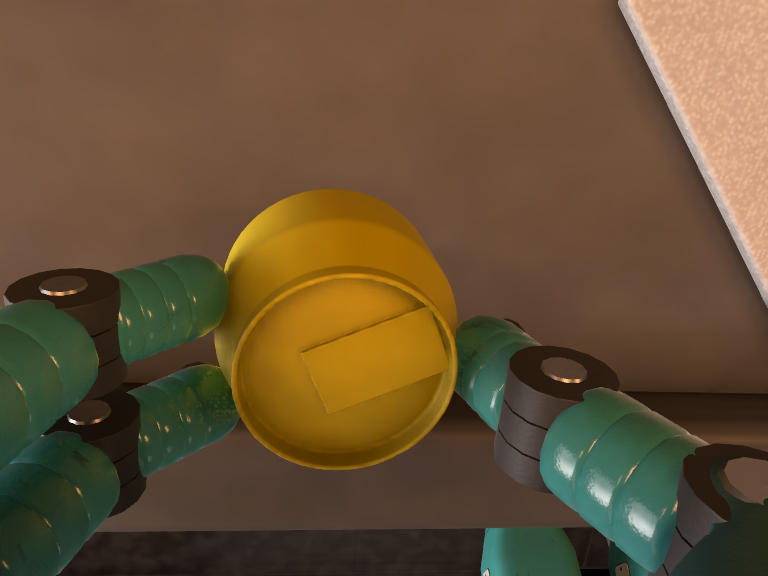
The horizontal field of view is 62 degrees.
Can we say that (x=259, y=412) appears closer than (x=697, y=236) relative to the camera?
Yes

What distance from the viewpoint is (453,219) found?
26.9cm

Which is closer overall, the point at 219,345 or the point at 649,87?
the point at 219,345

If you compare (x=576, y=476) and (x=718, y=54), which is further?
(x=718, y=54)

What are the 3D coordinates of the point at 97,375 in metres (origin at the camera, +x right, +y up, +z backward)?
(-0.043, -0.013, -0.096)

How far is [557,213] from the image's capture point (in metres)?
0.273

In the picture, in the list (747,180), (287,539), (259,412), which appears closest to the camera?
(259,412)

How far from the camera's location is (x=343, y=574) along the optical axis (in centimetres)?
159.5

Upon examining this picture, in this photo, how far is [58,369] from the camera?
8.7 centimetres

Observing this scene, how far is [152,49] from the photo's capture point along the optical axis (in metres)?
0.233

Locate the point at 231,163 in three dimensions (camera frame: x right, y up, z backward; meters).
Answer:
(-0.060, 0.049, -0.251)

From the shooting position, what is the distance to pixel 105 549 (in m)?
1.492

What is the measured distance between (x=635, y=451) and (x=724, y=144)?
0.696 ft

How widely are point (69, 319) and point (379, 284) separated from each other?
4.8 cm

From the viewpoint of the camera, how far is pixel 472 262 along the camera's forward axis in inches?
10.95

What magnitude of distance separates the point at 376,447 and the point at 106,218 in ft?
0.595

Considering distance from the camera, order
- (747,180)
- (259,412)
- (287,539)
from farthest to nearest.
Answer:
(287,539) > (747,180) > (259,412)

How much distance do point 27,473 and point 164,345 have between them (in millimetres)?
27

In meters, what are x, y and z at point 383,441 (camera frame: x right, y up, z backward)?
(0.000, -0.029, -0.123)

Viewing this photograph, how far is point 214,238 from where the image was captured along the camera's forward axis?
0.263 metres

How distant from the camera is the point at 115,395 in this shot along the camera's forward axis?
11.3 cm

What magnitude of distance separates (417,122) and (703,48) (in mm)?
111
